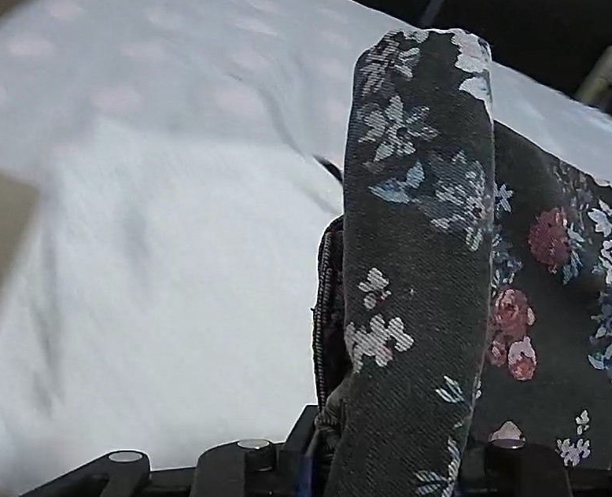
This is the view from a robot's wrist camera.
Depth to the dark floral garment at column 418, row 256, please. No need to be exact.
106 millimeters
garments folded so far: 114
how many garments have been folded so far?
114 garments have been folded so far.
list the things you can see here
a dark floral cloth item, a pale cloth surface with faint pinkish spots, and parts of a black gripper.
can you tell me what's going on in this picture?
a dark piece of fabric with a floral print is up close to a black gripper, with a pale cloth surface spread out behind it.
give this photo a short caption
dark flowery fabric at the gripper over a pale cloth.
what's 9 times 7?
9 times 7 is 63.
